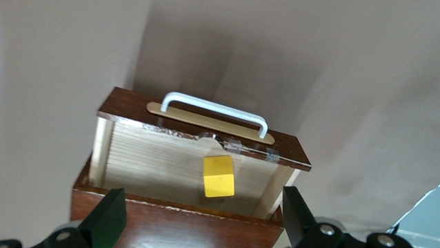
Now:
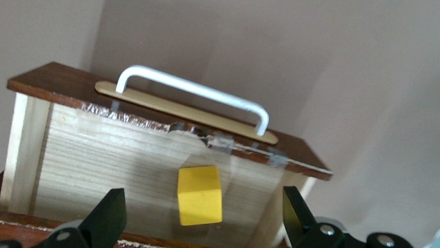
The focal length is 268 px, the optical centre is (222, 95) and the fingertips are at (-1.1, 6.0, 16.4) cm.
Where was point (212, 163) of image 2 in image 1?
[227, 154]
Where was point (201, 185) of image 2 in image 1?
[219, 171]
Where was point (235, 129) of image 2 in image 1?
[243, 134]
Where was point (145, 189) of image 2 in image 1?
[179, 171]
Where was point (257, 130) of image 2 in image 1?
[260, 134]
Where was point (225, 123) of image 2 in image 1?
[236, 129]
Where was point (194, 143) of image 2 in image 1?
[215, 142]
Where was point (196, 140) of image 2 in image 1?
[216, 142]
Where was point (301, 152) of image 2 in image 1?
[291, 149]
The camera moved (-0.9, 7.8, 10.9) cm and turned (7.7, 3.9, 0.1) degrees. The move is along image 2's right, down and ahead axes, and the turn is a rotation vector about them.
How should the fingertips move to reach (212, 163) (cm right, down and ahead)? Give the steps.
Same point in image 1: (227, 154)
Lens distortion: small
Without the rotation = (227, 154) rotated by (-7.7, -3.9, -0.1) degrees = (209, 193)
Disparity in y = 193 - 163 = 30 px
Pixels from centre = 193 - 95 = 98 px
Depth = (focal length * move down - pixels from centre * move ahead) / disparity = (268 * 7.8 - 98 * 10.9) / 30 = (2090.4 - 1068.2) / 30 = 1022.2 / 30 = 34.1 cm
Right of the camera = (x - centre x) * depth / focal length = (212 - 222) * 34.1 / 268 = -1.3 cm
Down from the camera = (y - centre y) * depth / focal length = (163 - 95) * 34.1 / 268 = 8.7 cm
Offset = (right, down, depth) - fingertips = (-1.3, 8.7, 34.1) - (-1.1, 6.0, 16.4) = (-0.2, 2.7, 17.7) cm
Is that point where the fingertips would close? no
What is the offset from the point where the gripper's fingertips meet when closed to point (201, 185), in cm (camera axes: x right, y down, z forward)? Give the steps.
Same point in image 1: (219, 171)
Lens distortion: small
Without the rotation = (219, 171) rotated by (-7.7, -3.9, -0.1) degrees = (200, 212)
Disparity in y = 212 - 185 = 27 px
Pixels from centre = 212 - 95 = 117 px
Depth = (focal length * move down - pixels from centre * move ahead) / disparity = (268 * 7.8 - 117 * 10.9) / 27 = (2090.4 - 1275.3) / 27 = 815.1 / 27 = 30.2 cm
Right of the camera = (x - centre x) * depth / focal length = (201 - 222) * 30.2 / 268 = -2.4 cm
Down from the camera = (y - centre y) * depth / focal length = (185 - 95) * 30.2 / 268 = 10.1 cm
Offset = (right, down, depth) - fingertips = (-2.4, 10.1, 30.2) - (-1.1, 6.0, 16.4) = (-1.3, 4.1, 13.8) cm
Is that point where the fingertips would close? no
